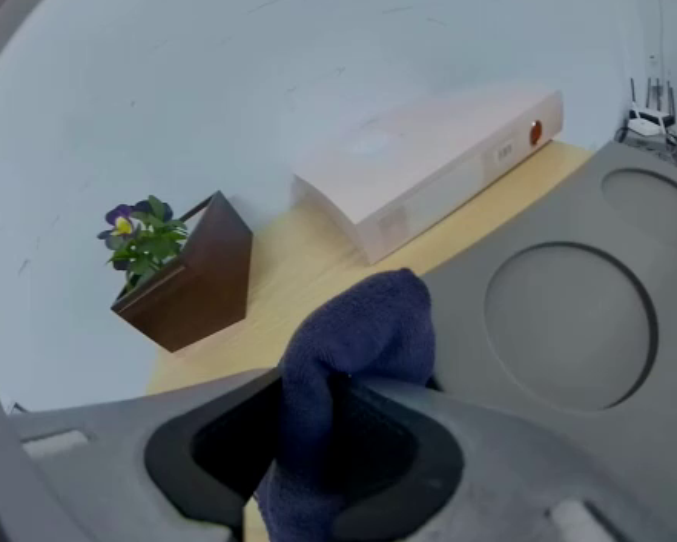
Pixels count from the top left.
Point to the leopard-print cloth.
No leopard-print cloth visible

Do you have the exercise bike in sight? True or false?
False

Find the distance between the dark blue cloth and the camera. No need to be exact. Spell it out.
Ninety-nine millimetres

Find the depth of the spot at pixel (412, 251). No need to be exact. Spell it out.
Two hundred four millimetres

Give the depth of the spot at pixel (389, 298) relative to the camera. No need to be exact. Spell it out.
One hundred five millimetres

